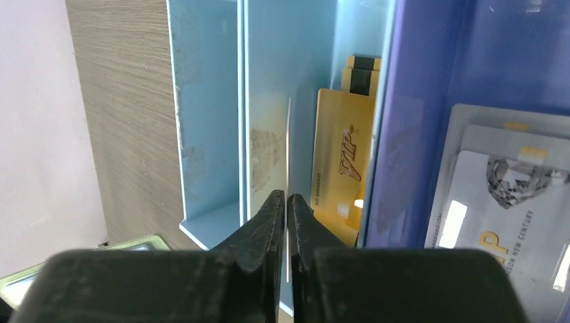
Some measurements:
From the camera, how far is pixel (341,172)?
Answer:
19.5 centimetres
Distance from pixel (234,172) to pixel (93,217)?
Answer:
64.2 centimetres
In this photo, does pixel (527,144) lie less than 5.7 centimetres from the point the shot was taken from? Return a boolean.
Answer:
False
